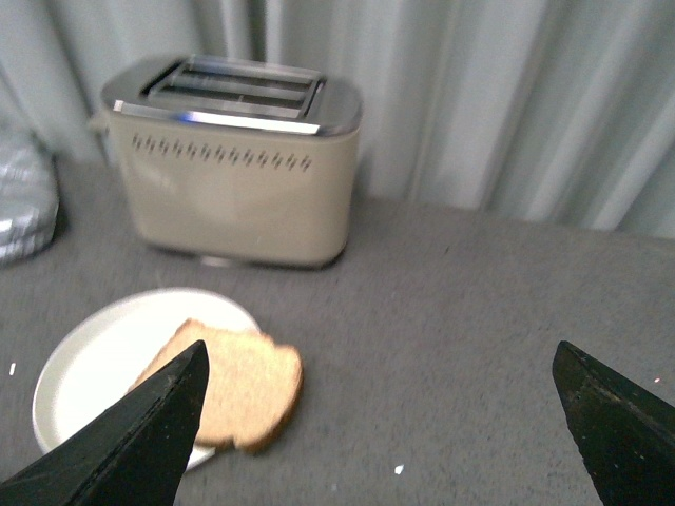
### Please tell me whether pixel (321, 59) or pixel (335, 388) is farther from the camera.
pixel (321, 59)

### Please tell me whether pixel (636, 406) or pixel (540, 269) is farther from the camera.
pixel (540, 269)

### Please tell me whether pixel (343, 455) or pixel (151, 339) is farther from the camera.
pixel (151, 339)

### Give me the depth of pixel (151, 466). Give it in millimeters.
75

